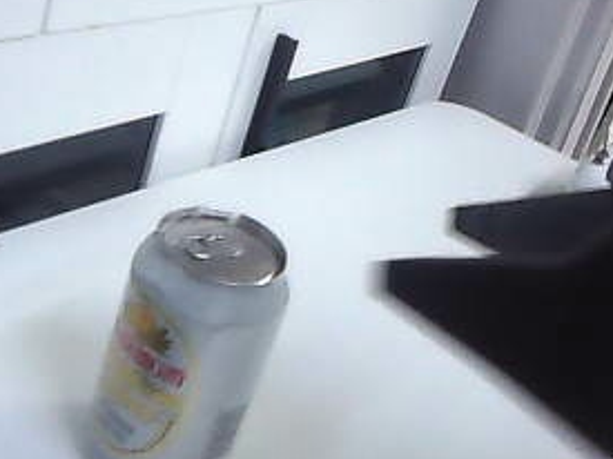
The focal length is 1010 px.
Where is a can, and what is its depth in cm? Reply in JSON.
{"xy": [206, 297], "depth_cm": 38.7}
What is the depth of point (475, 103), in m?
1.082
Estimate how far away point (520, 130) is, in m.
1.063
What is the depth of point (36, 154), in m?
0.595
